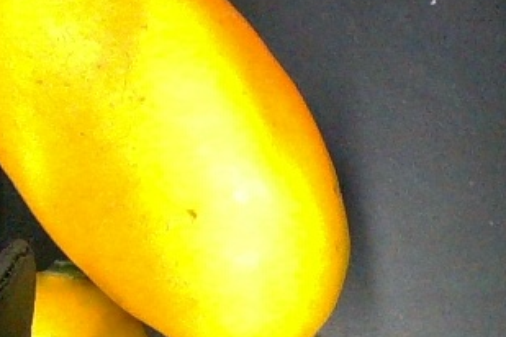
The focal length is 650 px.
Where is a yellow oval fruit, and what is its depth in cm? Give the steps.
Pixel: (138, 113)
Edges: (25, 198), (253, 31)
Apparent size = √((253 − 25)² + (198 − 31)²) = 283 px
Physical size ≈ 5.5 cm
Depth = focal length × physical size ÷ apparent size = 650 × 5.5 ÷ 283 = 12.6 cm
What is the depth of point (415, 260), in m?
0.18
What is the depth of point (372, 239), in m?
0.18
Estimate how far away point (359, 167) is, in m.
0.18
